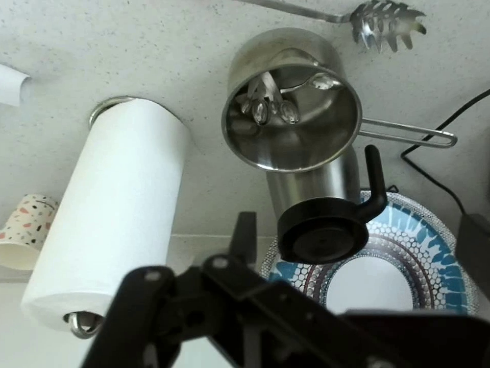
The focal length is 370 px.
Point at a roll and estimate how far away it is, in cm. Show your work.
Pixel: (119, 189)
Opposite edges: (62, 198), (168, 241)
Apparent size = √((168 - 62)² + (241 - 198)²) = 114 px
Actual size ≈ 13.3 cm
Depth = focal length · actual size / apparent size = 370 · 13.3 / 114 = 43.2 cm
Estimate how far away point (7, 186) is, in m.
0.641
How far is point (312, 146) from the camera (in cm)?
51.8
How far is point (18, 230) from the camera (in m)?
0.605
